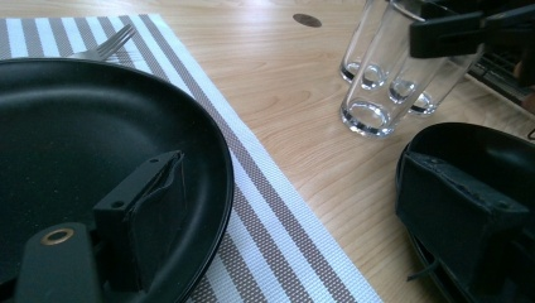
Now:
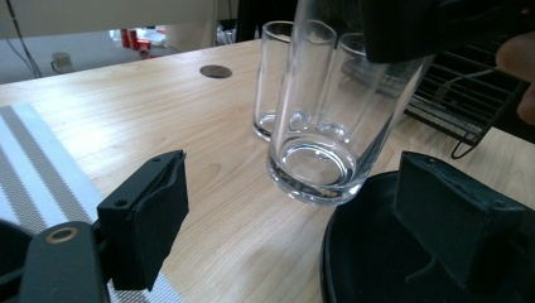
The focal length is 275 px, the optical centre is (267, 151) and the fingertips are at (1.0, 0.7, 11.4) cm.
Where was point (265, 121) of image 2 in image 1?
[351, 68]
